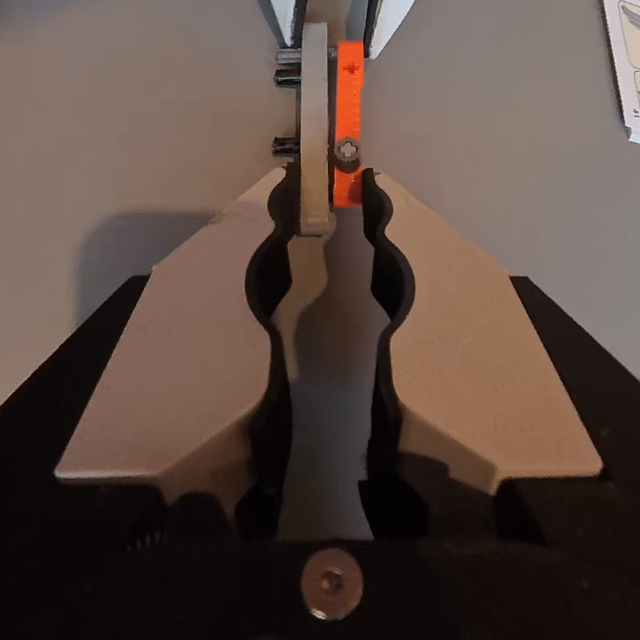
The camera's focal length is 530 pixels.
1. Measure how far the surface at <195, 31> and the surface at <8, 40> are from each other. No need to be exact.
approximately 5 centimetres
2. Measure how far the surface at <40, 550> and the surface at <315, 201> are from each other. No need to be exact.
approximately 10 centimetres
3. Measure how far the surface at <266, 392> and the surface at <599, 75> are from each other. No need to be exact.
approximately 21 centimetres
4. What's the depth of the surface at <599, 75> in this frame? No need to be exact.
approximately 20 centimetres
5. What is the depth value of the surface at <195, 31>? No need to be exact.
approximately 15 centimetres
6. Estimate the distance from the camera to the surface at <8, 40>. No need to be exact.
approximately 13 centimetres
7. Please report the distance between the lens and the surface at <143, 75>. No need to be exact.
approximately 14 centimetres
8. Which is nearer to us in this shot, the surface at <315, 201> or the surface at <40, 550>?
the surface at <40, 550>
